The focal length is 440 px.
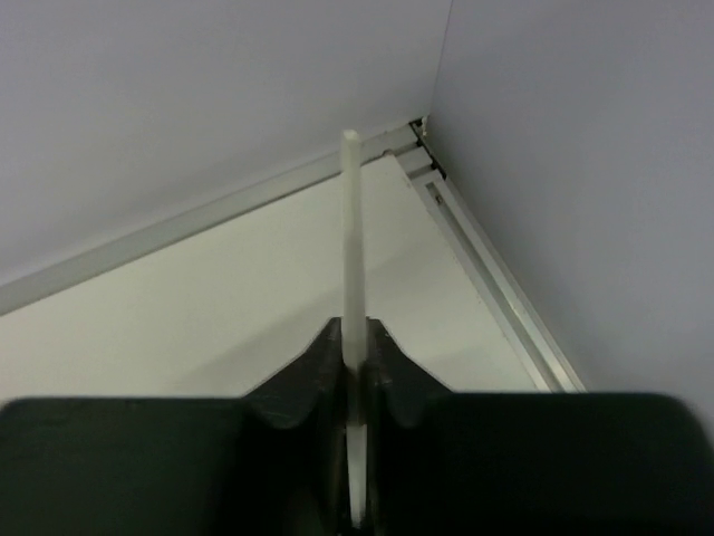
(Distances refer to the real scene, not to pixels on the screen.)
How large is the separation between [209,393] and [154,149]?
0.617 feet

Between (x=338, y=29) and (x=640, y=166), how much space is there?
214 millimetres

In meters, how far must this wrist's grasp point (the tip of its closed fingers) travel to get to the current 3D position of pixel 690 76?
0.189

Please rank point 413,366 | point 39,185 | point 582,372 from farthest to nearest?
1. point 582,372
2. point 39,185
3. point 413,366

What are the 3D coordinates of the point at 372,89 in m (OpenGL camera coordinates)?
(0.016, 0.152, -0.378)

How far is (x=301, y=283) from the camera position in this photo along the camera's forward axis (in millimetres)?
364

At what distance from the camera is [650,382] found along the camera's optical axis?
294 millimetres

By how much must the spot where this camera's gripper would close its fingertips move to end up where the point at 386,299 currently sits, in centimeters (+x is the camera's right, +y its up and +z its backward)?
(2.7, -0.7, -20.9)

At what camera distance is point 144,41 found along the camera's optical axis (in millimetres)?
255

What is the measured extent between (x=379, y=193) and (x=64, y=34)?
0.250 metres

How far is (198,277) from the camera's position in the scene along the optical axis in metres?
0.367

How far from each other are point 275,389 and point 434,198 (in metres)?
0.358

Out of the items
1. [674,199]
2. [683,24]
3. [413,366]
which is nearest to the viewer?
[413,366]

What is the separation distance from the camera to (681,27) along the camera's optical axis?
18.9 centimetres

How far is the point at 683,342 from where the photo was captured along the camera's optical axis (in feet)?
0.840

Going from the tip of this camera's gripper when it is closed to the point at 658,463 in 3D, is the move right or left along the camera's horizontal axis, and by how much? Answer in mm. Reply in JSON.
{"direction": "right", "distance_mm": 22}

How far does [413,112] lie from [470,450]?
17.12 inches

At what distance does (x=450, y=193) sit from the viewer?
426 millimetres

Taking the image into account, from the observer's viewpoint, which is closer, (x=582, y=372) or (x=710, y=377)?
(x=710, y=377)

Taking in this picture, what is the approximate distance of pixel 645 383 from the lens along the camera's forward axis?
30.0 centimetres

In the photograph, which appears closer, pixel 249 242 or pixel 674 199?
pixel 674 199

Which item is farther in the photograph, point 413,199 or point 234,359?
point 413,199

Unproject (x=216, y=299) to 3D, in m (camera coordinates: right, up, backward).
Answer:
(-0.111, -0.027, -0.359)

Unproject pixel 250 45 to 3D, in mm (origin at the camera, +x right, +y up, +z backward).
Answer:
(-68, 146, -288)

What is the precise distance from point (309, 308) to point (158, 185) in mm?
162

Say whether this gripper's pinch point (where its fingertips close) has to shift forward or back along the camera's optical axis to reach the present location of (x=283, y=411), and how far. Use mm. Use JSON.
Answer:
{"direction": "back", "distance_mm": 78}

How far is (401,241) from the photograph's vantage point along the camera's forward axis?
1.241 feet
